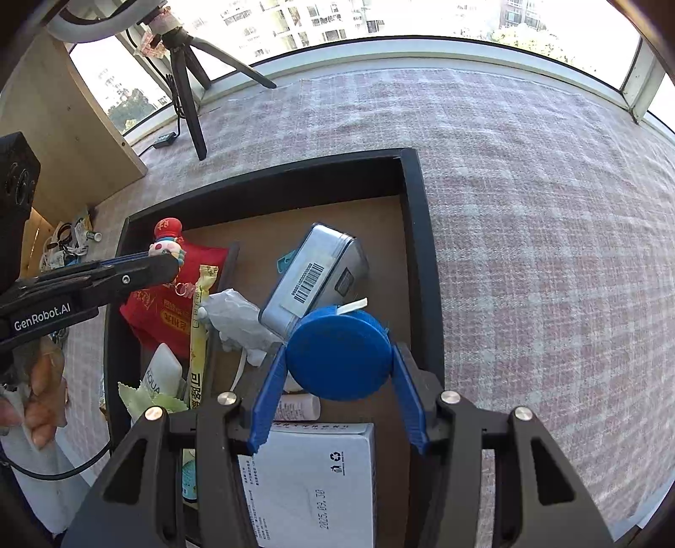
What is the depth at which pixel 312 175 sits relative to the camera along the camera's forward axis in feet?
0.617

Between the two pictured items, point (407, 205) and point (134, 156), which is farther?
point (134, 156)

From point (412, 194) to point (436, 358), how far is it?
10.0cm

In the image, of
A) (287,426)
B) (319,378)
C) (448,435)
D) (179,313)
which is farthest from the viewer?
(179,313)

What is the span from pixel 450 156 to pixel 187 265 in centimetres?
25.5

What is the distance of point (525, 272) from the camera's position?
170 mm

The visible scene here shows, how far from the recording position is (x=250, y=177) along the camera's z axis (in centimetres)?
19.1

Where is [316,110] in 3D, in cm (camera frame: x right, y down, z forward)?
(-2.6, -20.3, 26.1)

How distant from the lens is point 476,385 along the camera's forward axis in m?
0.159

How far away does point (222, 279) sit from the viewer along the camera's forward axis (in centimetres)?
19.0

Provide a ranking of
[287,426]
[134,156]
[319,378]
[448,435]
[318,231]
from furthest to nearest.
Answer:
1. [134,156]
2. [287,426]
3. [318,231]
4. [319,378]
5. [448,435]

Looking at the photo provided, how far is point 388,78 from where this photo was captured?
0.256 meters

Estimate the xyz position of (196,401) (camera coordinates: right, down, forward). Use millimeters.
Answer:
(-113, 96, 169)

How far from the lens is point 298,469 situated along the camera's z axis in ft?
0.441

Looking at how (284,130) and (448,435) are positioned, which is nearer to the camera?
(448,435)

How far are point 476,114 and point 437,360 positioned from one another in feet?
0.877

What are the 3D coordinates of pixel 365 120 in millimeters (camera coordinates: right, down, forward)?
(29, -172, 240)

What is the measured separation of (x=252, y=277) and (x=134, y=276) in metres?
0.113

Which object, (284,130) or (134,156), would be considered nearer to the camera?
(284,130)

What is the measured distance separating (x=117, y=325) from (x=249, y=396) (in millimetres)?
245

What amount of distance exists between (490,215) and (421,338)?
0.428 feet

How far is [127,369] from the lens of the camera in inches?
8.07

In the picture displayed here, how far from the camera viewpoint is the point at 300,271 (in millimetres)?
133
